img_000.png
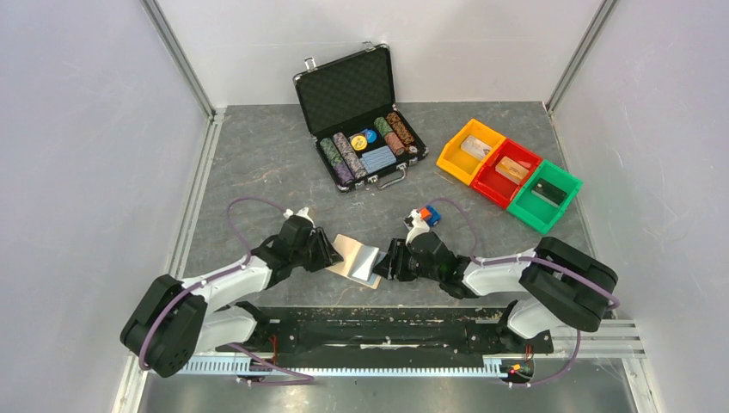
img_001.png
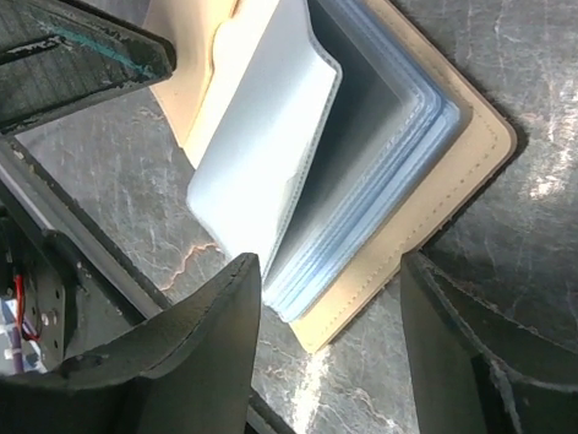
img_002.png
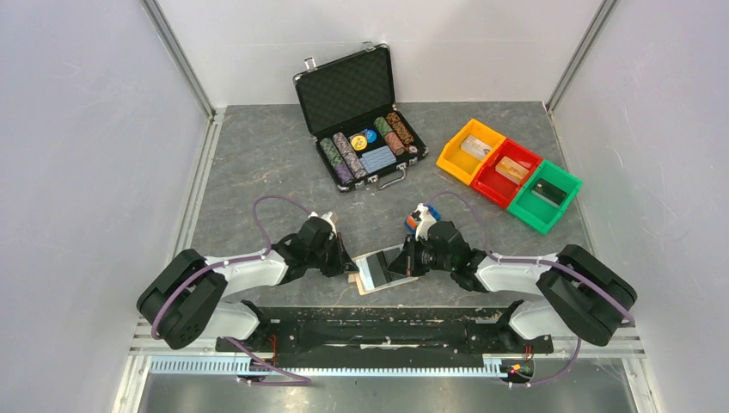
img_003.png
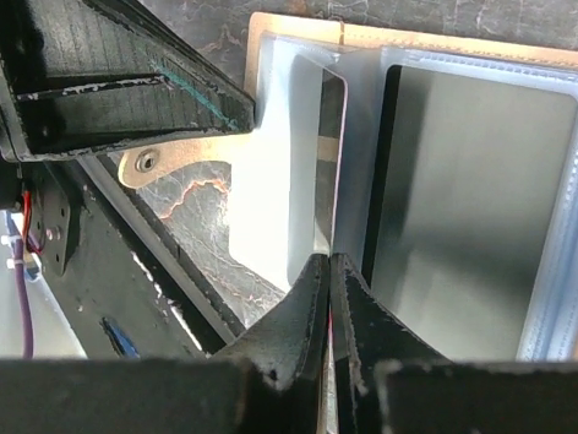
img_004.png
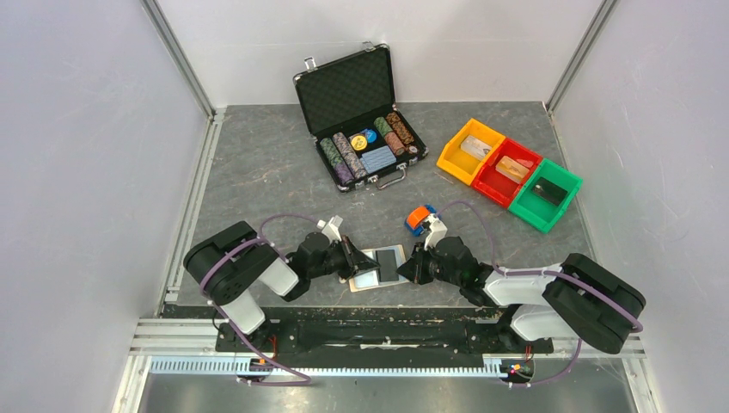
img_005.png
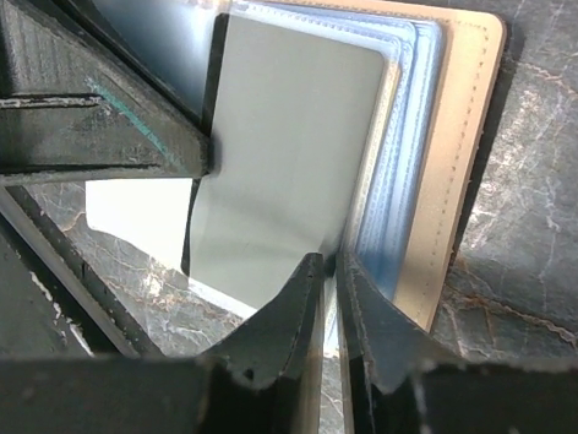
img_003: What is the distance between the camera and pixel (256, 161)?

20.5 cm

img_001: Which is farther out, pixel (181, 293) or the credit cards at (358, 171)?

pixel (181, 293)

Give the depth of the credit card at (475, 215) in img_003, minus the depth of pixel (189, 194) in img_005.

-4.6 cm

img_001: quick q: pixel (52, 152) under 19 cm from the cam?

no

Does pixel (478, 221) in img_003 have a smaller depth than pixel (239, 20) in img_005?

yes

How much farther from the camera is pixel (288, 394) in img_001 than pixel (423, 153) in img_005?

6.9 cm

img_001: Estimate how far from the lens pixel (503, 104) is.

12.3 cm

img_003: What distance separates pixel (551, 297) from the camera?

12.7 cm

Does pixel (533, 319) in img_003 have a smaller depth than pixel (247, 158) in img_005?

yes

